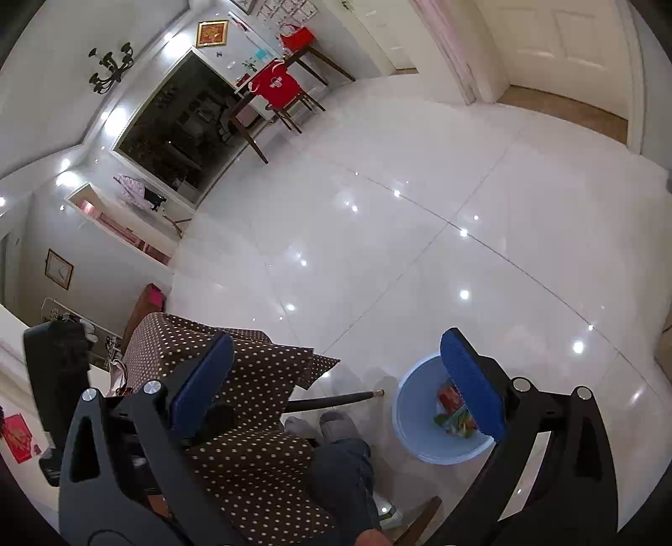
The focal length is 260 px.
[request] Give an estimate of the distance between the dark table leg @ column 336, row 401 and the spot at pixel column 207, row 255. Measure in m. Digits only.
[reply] 2.423
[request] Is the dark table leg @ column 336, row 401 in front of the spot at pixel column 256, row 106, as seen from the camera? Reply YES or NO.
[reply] YES.
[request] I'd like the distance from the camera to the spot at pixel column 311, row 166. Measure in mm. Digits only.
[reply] 2016
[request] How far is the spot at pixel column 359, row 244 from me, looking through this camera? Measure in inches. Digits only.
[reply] 49.0
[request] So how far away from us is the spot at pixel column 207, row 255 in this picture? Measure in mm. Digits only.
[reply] 2566
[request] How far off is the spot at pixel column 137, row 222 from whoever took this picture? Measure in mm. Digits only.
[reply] 3476
